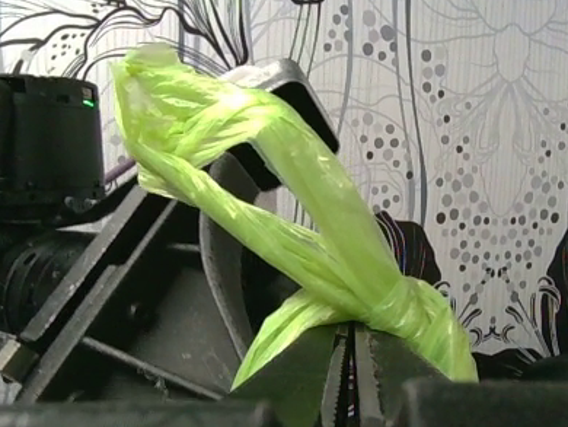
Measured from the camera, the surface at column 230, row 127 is 13.1 cm away.
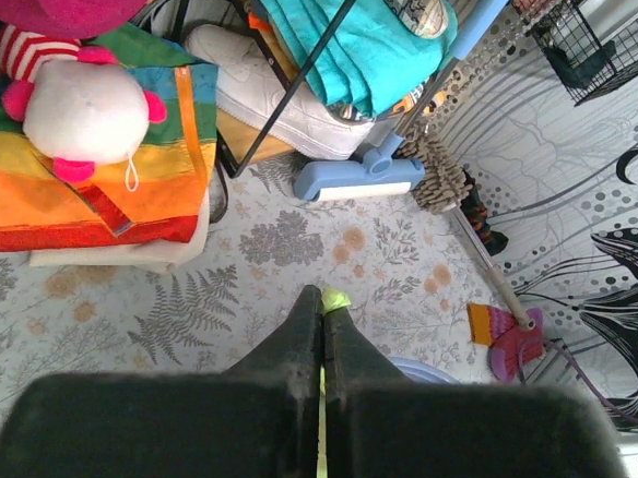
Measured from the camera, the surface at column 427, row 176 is 76.4 cm away.
